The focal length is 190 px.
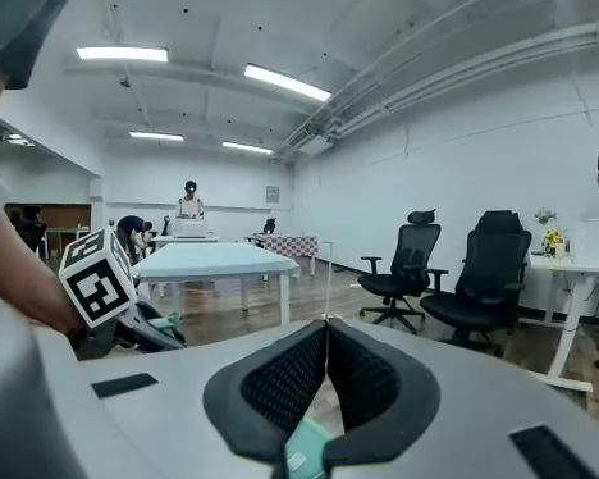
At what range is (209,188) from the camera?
5.20m

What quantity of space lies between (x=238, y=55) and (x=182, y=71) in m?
1.01

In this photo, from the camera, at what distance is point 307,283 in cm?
312.4

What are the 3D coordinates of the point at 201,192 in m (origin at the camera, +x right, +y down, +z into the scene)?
(-2.749, -1.256, 5.119)

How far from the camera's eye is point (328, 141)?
391.4 centimetres

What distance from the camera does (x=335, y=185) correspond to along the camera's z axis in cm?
424.6

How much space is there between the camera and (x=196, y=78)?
2519 mm

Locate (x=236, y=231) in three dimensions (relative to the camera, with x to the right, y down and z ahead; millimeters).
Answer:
(-1868, -231, 5660)

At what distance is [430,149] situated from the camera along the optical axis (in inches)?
86.35

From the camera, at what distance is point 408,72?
2.12 meters

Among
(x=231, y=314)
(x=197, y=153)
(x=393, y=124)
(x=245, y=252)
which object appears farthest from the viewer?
(x=197, y=153)

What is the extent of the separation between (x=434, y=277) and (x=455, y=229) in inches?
52.00

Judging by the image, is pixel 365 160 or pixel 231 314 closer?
pixel 231 314

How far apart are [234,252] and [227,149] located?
4775 mm

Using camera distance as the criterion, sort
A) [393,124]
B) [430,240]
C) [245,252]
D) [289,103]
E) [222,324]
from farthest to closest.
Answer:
1. [289,103]
2. [393,124]
3. [222,324]
4. [430,240]
5. [245,252]

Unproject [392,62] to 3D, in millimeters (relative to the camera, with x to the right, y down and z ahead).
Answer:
(1330, -2709, 2046)

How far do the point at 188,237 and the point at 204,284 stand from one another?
901 mm

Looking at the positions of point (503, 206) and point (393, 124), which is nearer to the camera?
point (503, 206)

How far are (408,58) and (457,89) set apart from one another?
0.81 meters

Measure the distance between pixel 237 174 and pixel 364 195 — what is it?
379.2 cm

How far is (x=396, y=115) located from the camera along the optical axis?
8.761 feet

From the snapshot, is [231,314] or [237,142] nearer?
[231,314]

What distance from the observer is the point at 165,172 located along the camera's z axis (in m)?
4.63
